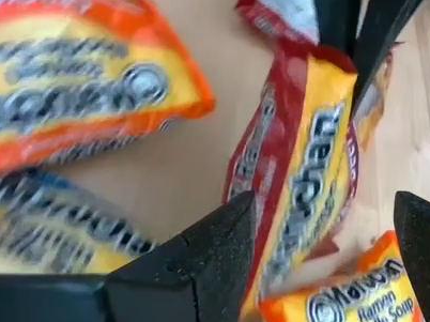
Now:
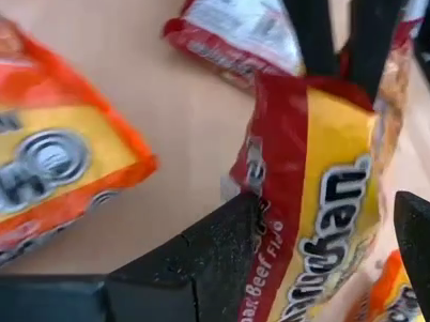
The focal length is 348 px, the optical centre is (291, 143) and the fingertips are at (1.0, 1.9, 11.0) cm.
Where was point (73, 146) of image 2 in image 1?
[158, 78]
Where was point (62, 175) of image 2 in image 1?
[147, 99]
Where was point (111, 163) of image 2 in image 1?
[182, 98]
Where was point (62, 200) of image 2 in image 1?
[145, 116]
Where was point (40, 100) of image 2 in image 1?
[143, 40]
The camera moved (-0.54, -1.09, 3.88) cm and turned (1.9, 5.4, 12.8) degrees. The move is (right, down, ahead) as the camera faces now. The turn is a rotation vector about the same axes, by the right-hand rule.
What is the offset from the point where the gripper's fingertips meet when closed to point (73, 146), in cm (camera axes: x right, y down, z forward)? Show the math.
Match in image 1: (158, 78)
Lens distortion: small
Corrected for the turn = (158, 78) rotated by (-1.9, -5.4, -12.8) degrees = (109, 123)
Disparity in x = 109 − 73 = 36 px
Pixels from centre = 109 − 291 = -182 px
Depth = (focal length × move right − pixels from centre × move ahead) / disparity = (348 × (-0.54) − (-182) × 3.88) / 36 = (-187.92 − (-706.16)) / 36 = 518.24 / 36 = 14.4 cm
Right of the camera ≈ -9.2 cm
Down from the camera ≈ 0.1 cm
Offset = (right, down, depth) − fingertips = (-9.2, 0.1, 14.4) − (1.0, 1.9, 11.0) = (-10.2, -1.8, 3.4) cm
Would the fingertips close on that exact spot? no
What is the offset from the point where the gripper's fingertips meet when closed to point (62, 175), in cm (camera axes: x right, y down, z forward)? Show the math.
Match in image 1: (147, 99)
Lens distortion: small
Corrected for the turn = (147, 99) rotated by (-1.9, -5.4, -12.8) degrees = (102, 147)
Disparity in x = 102 − 62 = 40 px
Pixels from centre = 102 − 291 = -189 px
Depth = (focal length × move right − pixels from centre × move ahead) / disparity = (348 × (-0.54) − (-189) × 3.88) / 40 = (-187.92 − (-733.32)) / 40 = 545.4 / 40 = 13.6 cm
Right of the camera ≈ -9.1 cm
Down from the camera ≈ 1.3 cm
Offset = (right, down, depth) − fingertips = (-9.1, 1.3, 13.6) − (1.0, 1.9, 11.0) = (-10.1, -0.6, 2.6) cm
Would the fingertips close on that exact spot? no
